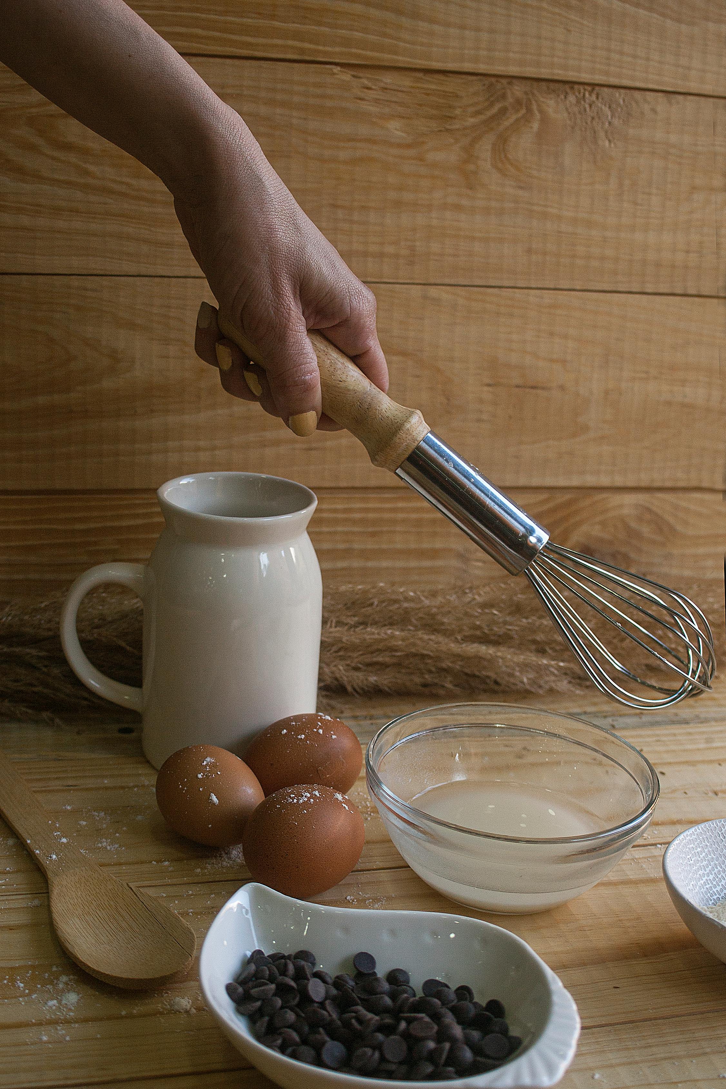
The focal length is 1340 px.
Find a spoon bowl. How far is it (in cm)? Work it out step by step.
Position in the image: (118, 929)
Edges: (49, 886), (185, 971)
Size in the image = sqrt((185 - 49)^2 + (971 - 886)^2) = 160 px
Actual size: about 6.4 cm
Depth = focal length * actual size / size in the image = 1340 * 6.4 / 160 = 53.6 cm
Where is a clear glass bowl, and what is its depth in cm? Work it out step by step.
Position in the image: (507, 801)
Edges: (368, 782), (649, 821)
Size in the image = sqrt((649 - 368)^2 + (821 - 782)^2) = 284 px
Actual size: about 13.1 cm
Depth = focal length * actual size / size in the image = 1340 * 13.1 / 284 = 61.8 cm
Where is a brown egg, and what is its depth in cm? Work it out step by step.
Position in the image: (303, 840)
Edges: (245, 861), (361, 817)
Size in the image = sqrt((361 - 245)^2 + (861 - 817)^2) = 124 px
Actual size: about 5.2 cm
Depth = focal length * actual size / size in the image = 1340 * 5.2 / 124 = 56.2 cm
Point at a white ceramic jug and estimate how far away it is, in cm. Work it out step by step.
Position in the image: (218, 614)
Edges: (157, 767), (259, 475)
Size in the image = sqrt((259 - 157)^2 + (767 - 475)^2) = 309 px
Actual size: about 14.9 cm
Depth = focal length * actual size / size in the image = 1340 * 14.9 / 309 = 64.6 cm
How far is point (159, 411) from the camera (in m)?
0.77
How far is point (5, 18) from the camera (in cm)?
54.2
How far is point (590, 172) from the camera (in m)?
0.78
